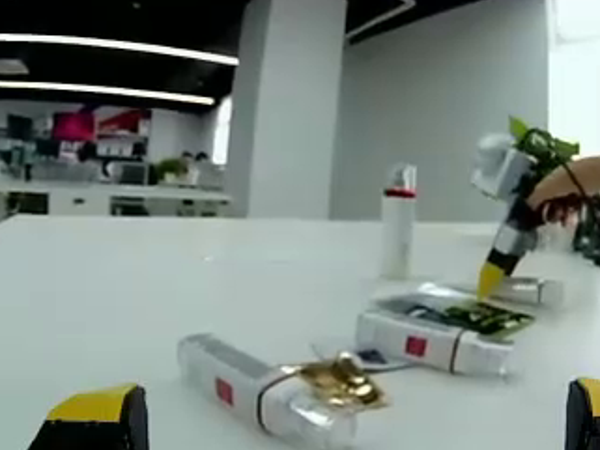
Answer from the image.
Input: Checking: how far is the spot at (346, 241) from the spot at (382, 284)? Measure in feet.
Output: 1.2 ft
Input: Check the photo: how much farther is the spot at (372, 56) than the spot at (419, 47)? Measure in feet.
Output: 1.7 ft
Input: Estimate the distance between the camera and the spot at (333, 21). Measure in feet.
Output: 10.1 ft
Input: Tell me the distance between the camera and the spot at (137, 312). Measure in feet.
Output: 1.1 ft
